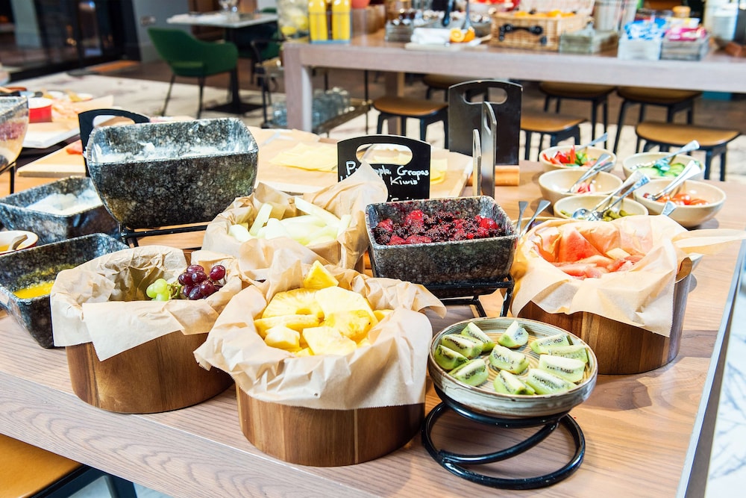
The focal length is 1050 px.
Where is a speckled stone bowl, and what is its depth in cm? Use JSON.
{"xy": [172, 170], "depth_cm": 158.3}
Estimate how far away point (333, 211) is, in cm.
163.9
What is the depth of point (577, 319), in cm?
138.4
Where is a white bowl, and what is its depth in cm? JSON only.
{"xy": [592, 202], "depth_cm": 183.3}
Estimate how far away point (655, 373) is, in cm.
141.0
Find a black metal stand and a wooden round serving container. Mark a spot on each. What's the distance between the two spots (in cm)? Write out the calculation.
Black metal stand: at (506, 453), depth ~ 120.7 cm
Wooden round serving container: at (327, 431), depth ~ 121.7 cm
Offset across the image ~ 20.8 cm
Depth offset = 121.7 - 120.7 = 1.0 cm
Distance = sqrt(offset across the image**2 + depth offset**2) = sqrt(20.8**2 + 1.0**2) = 20.8 cm
